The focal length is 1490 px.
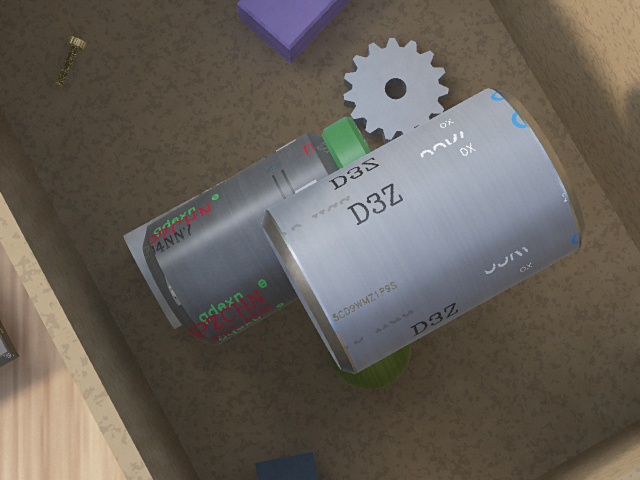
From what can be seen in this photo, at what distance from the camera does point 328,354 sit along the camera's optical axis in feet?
2.333

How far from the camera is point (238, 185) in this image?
0.638 metres

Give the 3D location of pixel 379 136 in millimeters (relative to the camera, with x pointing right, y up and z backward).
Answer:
(30, 52, -751)

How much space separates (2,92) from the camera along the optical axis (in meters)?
0.755

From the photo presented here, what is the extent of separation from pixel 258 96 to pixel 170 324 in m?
0.124

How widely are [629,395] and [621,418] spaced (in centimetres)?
1.2

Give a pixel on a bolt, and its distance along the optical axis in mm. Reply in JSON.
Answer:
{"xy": [70, 57], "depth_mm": 752}

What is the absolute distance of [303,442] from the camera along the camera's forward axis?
28.58 inches

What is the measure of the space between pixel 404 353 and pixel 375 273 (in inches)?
6.04

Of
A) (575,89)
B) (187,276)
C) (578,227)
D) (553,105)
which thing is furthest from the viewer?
(553,105)

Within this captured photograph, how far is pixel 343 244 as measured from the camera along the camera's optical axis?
55.7cm

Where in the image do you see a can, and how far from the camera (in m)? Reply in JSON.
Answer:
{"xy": [426, 228], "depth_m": 0.557}

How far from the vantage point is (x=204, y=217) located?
0.634 meters

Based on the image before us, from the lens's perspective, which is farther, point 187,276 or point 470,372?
point 470,372

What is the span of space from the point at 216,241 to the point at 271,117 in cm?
14.1

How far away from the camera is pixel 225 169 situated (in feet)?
2.455

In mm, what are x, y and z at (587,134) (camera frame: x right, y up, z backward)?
(130, 51, -722)

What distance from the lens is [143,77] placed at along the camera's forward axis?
756 mm

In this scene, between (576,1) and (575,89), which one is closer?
(576,1)
